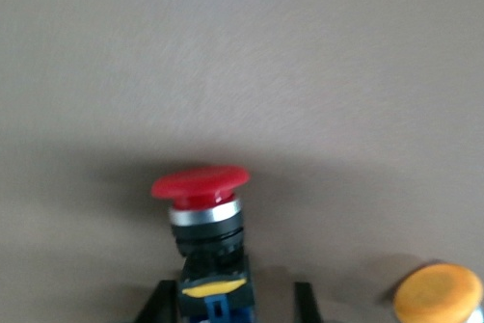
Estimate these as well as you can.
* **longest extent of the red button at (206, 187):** 4 cm.
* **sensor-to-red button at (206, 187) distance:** 14 cm.
